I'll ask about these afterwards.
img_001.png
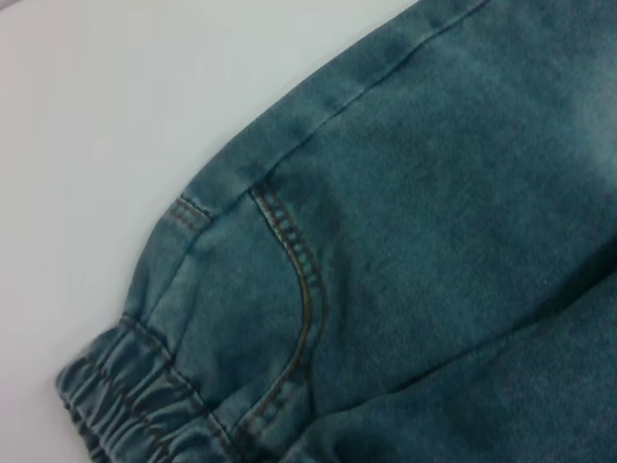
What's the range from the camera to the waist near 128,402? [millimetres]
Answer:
Around 264 millimeters
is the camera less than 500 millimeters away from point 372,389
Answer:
Yes
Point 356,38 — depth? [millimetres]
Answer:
Around 318 millimeters
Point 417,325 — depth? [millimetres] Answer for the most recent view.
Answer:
Around 270 millimeters
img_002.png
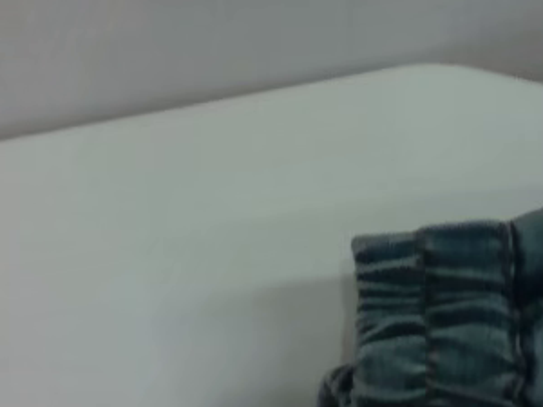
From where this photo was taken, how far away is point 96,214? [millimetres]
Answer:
Around 340 millimeters
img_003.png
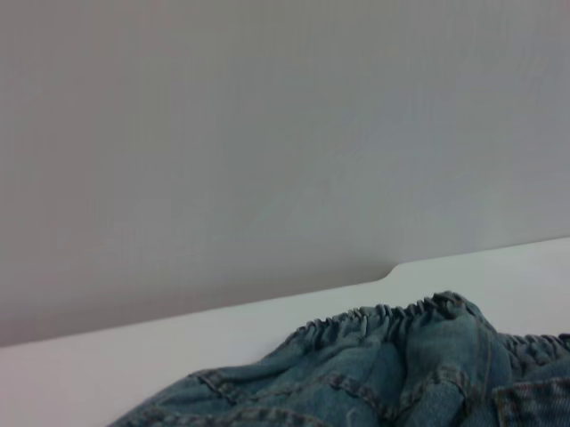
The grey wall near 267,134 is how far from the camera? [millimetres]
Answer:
Around 391 millimeters
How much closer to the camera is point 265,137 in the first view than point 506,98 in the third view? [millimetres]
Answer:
208 millimeters
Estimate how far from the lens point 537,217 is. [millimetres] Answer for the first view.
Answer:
Around 281 millimeters
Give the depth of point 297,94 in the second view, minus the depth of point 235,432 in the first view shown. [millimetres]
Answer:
102 millimeters
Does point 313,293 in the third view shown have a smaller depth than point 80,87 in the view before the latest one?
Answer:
No
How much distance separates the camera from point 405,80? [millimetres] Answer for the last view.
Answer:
Around 438 millimeters
